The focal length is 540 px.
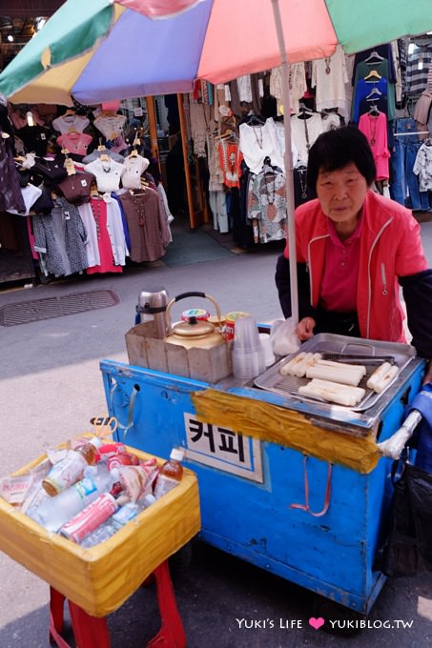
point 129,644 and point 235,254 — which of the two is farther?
point 235,254

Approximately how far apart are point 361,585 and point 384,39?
2.07m

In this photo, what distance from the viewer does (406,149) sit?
935 cm

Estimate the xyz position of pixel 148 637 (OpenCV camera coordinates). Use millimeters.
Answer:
(-272, 1261, 2174)

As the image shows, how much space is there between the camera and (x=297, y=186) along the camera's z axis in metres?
8.16

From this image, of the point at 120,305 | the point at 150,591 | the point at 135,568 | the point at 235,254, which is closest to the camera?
the point at 135,568

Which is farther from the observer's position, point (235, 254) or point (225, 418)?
point (235, 254)

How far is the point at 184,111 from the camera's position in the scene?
9453mm

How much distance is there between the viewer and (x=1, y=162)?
264 inches

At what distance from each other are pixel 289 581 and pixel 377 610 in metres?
0.37

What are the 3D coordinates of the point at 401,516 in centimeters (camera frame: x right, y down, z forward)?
(64, 66, 187)

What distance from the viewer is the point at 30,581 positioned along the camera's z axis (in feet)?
8.27

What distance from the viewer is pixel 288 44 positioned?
8.36 feet

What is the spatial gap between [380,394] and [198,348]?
2.28ft

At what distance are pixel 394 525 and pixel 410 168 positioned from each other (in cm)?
873

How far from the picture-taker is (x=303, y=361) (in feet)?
7.18

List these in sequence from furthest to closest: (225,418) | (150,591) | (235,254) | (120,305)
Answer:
1. (235,254)
2. (120,305)
3. (150,591)
4. (225,418)

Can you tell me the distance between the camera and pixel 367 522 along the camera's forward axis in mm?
1811

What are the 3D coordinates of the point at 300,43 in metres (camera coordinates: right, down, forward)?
(0.40, -1.31, 2.53)

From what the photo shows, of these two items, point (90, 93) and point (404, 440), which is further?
point (90, 93)

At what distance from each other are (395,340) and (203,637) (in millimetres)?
1544

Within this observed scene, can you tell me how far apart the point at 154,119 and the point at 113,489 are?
8577mm

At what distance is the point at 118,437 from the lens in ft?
8.41
